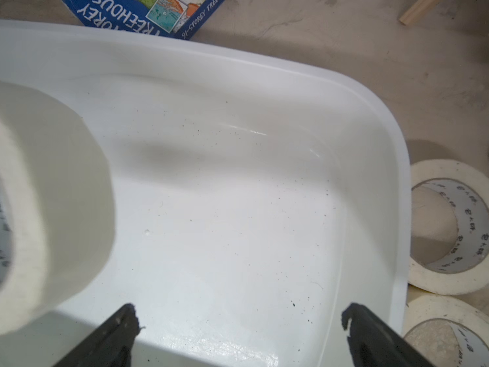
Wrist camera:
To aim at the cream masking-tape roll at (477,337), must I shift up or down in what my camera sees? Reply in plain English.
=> In the wrist camera frame, the gripper points at the cream masking-tape roll at (477,337) by going down.
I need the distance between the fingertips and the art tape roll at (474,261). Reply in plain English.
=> The Euclidean distance from the gripper fingertips to the art tape roll at (474,261) is 23.0 centimetres.
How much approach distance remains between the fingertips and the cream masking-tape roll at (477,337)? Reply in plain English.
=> The fingertips would draw level with the cream masking-tape roll at (477,337) after a forward move of 5.9 centimetres.
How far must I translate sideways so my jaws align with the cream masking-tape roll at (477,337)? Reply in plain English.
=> With respect to the gripper tips, the lateral displacement of the cream masking-tape roll at (477,337) is 20.3 centimetres to the right.
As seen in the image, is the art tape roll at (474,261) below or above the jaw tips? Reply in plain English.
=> The art tape roll at (474,261) appears above the jaw tips in the image.
